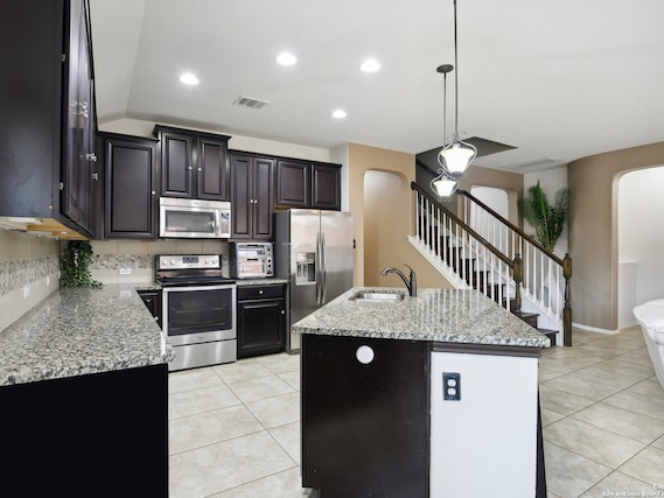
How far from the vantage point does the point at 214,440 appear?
2.51 meters

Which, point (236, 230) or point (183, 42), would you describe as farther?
point (236, 230)

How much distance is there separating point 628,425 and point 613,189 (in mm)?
4055

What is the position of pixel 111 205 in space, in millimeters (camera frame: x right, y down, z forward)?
(-2215, -433, 3767)

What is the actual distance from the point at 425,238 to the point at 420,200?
62 centimetres

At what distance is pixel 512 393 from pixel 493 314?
59 centimetres

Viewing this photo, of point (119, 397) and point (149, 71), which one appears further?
point (149, 71)

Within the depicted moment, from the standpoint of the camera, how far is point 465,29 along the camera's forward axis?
2.49 m

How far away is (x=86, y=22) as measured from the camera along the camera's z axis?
5.96 ft

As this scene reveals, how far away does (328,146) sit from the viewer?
5.32m

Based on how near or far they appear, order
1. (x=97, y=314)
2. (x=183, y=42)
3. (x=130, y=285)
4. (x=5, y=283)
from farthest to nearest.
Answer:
(x=130, y=285) > (x=183, y=42) > (x=97, y=314) > (x=5, y=283)

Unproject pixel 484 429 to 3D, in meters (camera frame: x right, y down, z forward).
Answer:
(0.64, 0.76, 1.59)

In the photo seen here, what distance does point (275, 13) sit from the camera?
233 cm

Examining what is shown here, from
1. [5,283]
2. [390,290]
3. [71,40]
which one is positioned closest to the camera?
[71,40]

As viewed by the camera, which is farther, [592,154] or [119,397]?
[592,154]

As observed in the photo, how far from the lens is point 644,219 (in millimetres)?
6277

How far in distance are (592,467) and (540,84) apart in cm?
296

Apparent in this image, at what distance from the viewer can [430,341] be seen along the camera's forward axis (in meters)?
1.66

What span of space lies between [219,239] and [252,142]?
1.37 meters

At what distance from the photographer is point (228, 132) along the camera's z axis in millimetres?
4638

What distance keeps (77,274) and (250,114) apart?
239 cm

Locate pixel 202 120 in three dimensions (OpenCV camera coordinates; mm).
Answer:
(-1455, -1439, 4219)

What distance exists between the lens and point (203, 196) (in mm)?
4226
